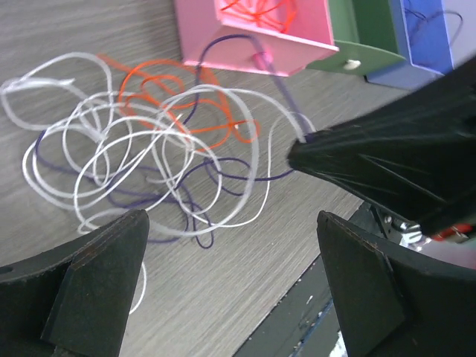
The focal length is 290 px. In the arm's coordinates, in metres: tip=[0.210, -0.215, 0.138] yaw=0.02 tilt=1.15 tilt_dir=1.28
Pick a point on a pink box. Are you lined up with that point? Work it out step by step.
Pink box: pixel (308, 42)
Spot straight below the gripper: (152, 222)
Offset right in the picture ≈ 0.117 m
Offset up in the picture ≈ 0.172 m
Picture right, in the arm's axes = (cos(yaw), sin(yaw)) = (cos(0.02), sin(0.02)) = (1.000, 0.020)
Picture up, in the arm's axes = (-sin(yaw), cos(yaw)) = (-0.020, 1.000)
Move = offset right × picture right + offset up × picture up = 0.117 × (1.000, 0.020) + 0.172 × (-0.020, 1.000) = (0.114, 0.174) m
New position = tip + move = (0.210, -0.215) + (0.114, 0.174) = (0.324, -0.041) m
Distance to move = √(0.114² + 0.174²) = 0.208 m
Lined up (within 0.02 m)? 0.208 ≥ 0.02, so no
